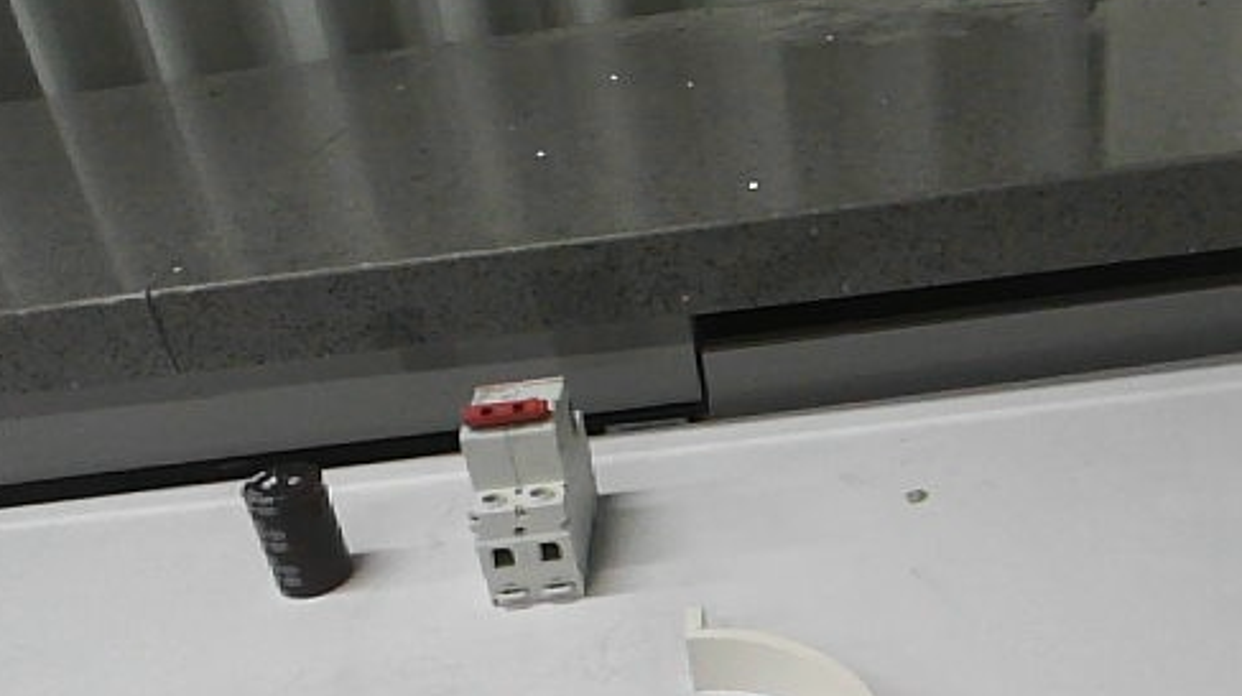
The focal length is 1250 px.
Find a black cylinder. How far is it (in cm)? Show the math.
Pixel: (289, 500)
Edge pixels: (276, 468), (320, 593)
Size in pixels = sqrt((320 - 276)**2 + (593 - 468)**2) = 133 px
True size ~ 5.2 cm
Distance = focal length * true size / size in pixels = 1250 * 5.2 / 133 = 48.9 cm
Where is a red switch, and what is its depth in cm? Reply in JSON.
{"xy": [516, 411], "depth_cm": 45.6}
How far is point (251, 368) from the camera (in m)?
0.572
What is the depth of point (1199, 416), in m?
0.527
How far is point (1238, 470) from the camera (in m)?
0.487
